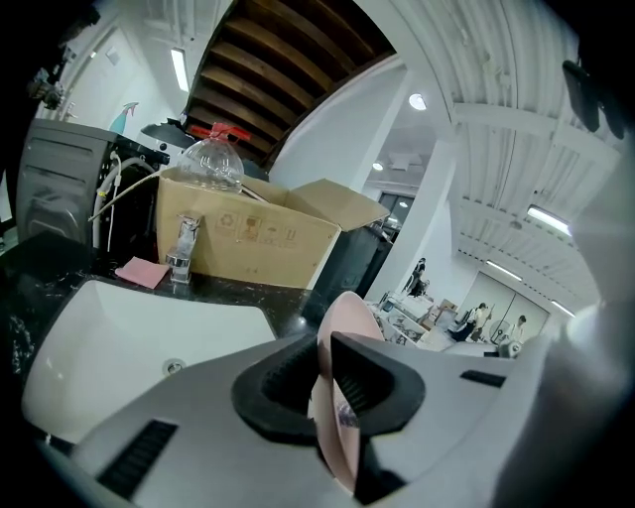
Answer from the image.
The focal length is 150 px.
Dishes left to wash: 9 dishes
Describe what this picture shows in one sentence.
A gripper holds a thin pink object beside a white sink set in a dark countertop, with an open box behind it and people working in the background of a bright room.
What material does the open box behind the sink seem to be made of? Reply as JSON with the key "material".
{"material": "cardboard"}
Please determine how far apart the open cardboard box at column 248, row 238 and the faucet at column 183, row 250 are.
16.7 centimeters
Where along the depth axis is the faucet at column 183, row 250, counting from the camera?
26.8 centimeters
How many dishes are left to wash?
There are 9 dishes left to wash.
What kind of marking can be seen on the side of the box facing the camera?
The side of the box has a row of small printed symbols.
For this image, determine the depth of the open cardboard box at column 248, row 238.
38.7 centimeters
